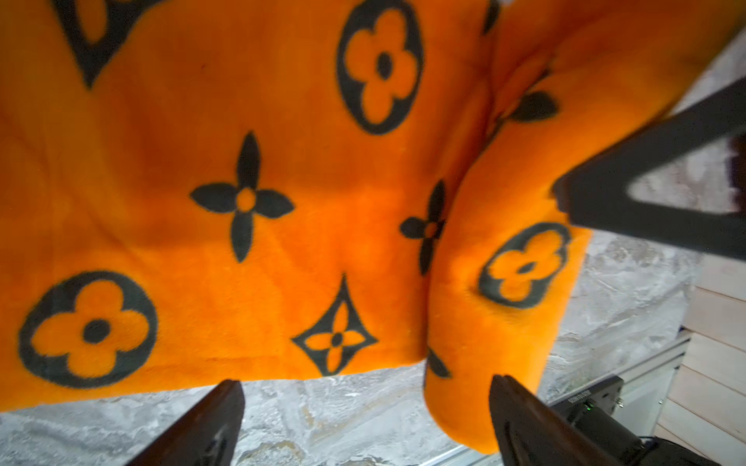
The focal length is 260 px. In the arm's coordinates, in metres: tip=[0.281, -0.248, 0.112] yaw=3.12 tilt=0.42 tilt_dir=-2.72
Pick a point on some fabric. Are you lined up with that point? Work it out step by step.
Fabric: pixel (278, 175)
Where the gripper would land: (323, 284)
Gap right in the image ≈ -0.020 m
Gap up in the image ≈ 0.064 m
Image right, in the arm's axes = (cos(yaw), sin(yaw)) = (cos(3.12), sin(3.12)) = (-1.000, 0.022)
Image up, in the arm's axes = (-sin(yaw), cos(yaw)) = (-0.022, -1.000)
Move = gap right × image right + gap up × image up = -0.020 × (-1.000, 0.022) + 0.064 × (-0.022, -1.000) = (0.019, -0.064) m
Goal = tip + move = (0.281, -0.248) + (0.019, -0.064) = (0.300, -0.312) m
Length of the move = √(0.019² + (-0.064)²) = 0.067 m
Lined up (within 0.02 m)? 0.067 ≥ 0.02, so no
